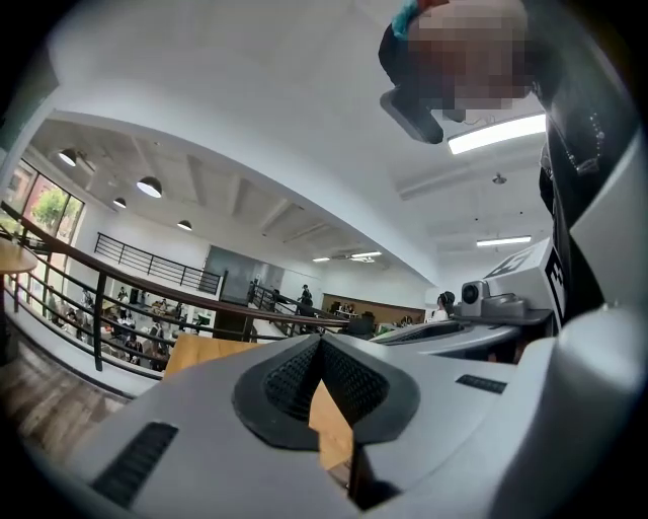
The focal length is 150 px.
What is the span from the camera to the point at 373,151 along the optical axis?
2190mm

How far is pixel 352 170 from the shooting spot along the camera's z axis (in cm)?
197.1

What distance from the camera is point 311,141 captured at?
1.59 metres

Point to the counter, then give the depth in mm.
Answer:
(197, 353), 608 mm

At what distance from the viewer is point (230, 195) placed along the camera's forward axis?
4352 millimetres

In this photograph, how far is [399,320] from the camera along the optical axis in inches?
176.29

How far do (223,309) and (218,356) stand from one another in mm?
418

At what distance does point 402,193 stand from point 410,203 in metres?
0.46

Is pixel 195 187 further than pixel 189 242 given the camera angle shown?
No

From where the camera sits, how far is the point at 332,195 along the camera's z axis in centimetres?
168.5

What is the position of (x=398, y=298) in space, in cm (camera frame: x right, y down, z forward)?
(253.2, 130.0, 471.0)

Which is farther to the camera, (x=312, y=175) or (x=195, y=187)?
(x=195, y=187)

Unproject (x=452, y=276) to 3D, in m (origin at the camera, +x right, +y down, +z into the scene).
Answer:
(3.722, 0.479, 3.611)

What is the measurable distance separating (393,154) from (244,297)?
7.00 m

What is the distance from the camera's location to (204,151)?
949 mm

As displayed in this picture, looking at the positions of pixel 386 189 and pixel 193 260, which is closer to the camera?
pixel 386 189

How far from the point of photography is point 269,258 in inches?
261.32

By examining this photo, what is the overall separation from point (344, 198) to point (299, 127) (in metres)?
1.05
